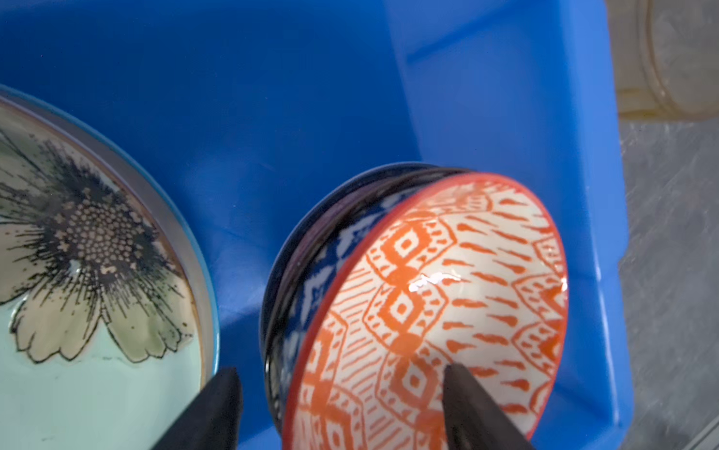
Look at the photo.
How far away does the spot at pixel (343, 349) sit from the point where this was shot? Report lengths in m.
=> About 0.140 m
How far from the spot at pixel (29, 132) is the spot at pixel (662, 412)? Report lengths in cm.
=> About 52.8 cm
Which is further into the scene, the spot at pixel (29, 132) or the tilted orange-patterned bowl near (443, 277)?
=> The tilted orange-patterned bowl near (443, 277)
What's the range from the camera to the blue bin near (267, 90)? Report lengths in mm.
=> About 157 mm
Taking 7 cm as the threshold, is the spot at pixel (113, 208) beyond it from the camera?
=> Yes
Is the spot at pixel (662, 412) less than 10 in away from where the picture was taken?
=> No
